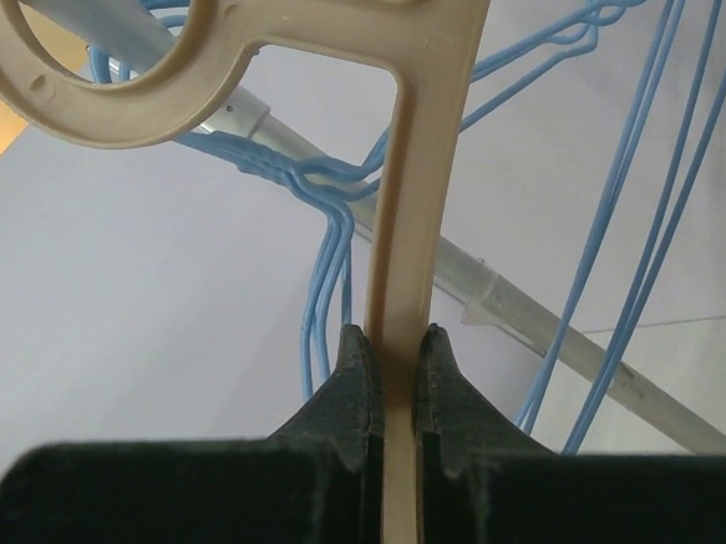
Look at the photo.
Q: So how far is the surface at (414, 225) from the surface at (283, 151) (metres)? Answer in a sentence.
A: Taking depth into account, the surface at (414, 225) and the surface at (283, 151) are 0.186 metres apart.
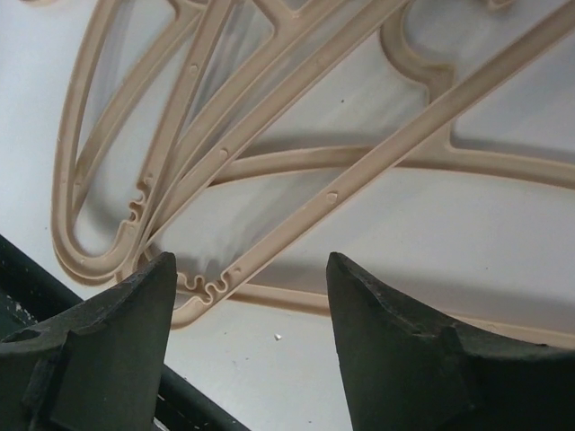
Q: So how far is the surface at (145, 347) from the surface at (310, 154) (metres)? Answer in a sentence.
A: Taking depth into account, the surface at (145, 347) and the surface at (310, 154) are 0.183 metres apart.
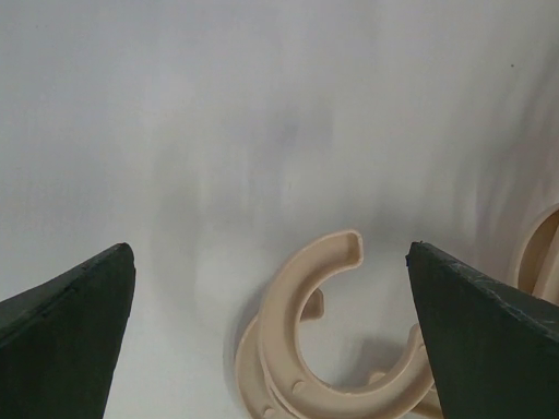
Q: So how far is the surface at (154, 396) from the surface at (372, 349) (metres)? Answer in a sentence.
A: Taking depth into account, the surface at (154, 396) and the surface at (372, 349) are 0.109 metres apart.
